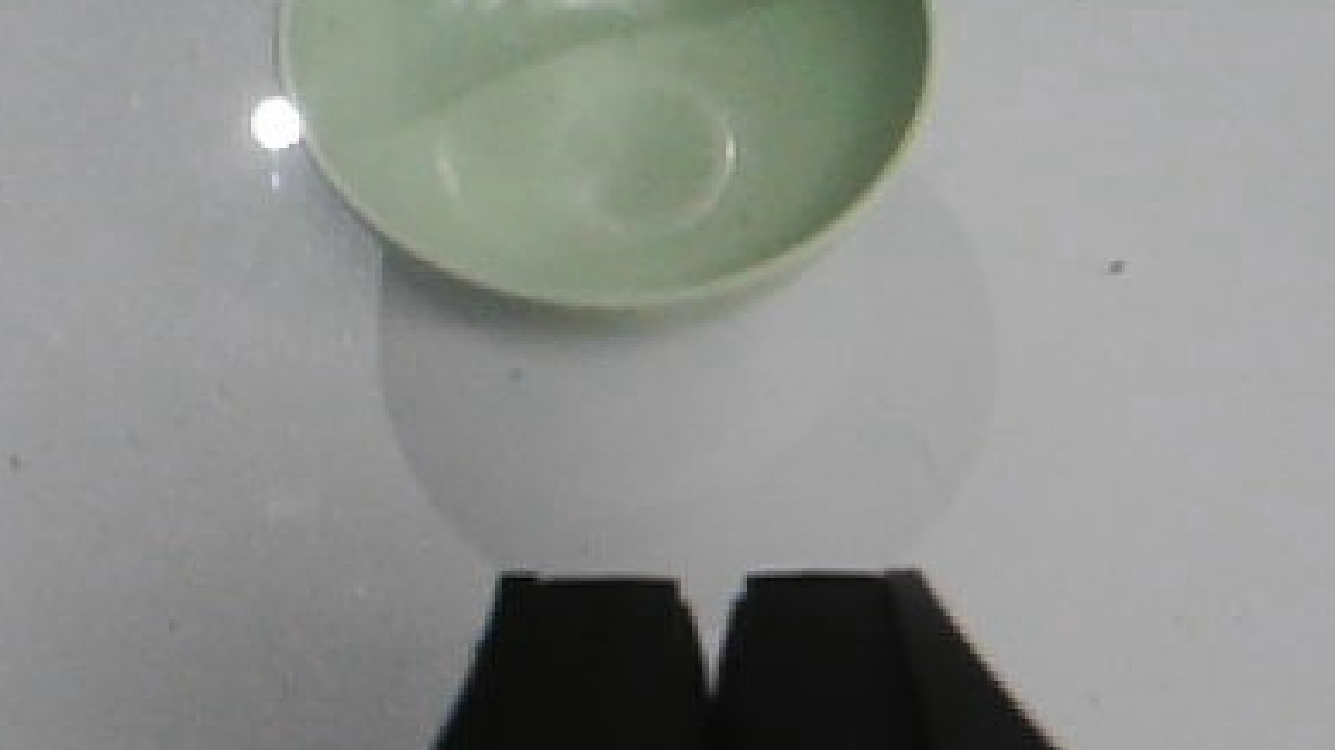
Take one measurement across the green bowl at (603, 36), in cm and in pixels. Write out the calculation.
Physical span ≈ 13.9 cm
Edge pixels: (283, 46), (930, 46)
Span in the image = 930 - 283 = 647 px
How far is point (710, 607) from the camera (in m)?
0.349
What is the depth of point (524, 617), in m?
0.106
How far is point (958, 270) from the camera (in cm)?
39.1
